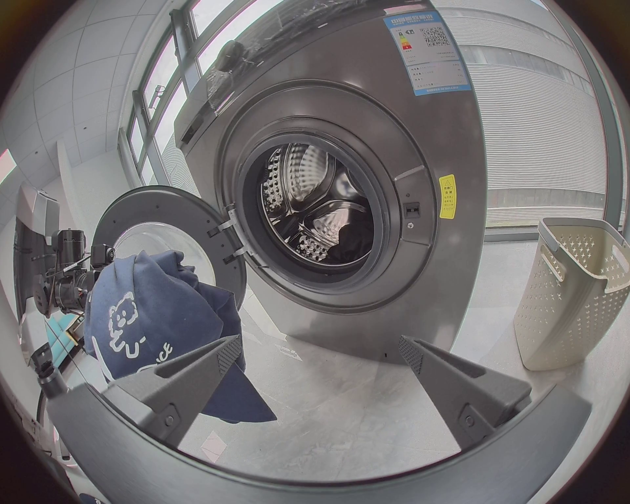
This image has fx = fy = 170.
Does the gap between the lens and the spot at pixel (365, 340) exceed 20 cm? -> Yes.
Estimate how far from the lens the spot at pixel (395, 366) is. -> 42.0 cm.
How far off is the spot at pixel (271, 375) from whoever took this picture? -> 51.8 cm.
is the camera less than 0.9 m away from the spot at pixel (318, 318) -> Yes.
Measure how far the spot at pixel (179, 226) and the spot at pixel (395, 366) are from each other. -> 69.5 cm.
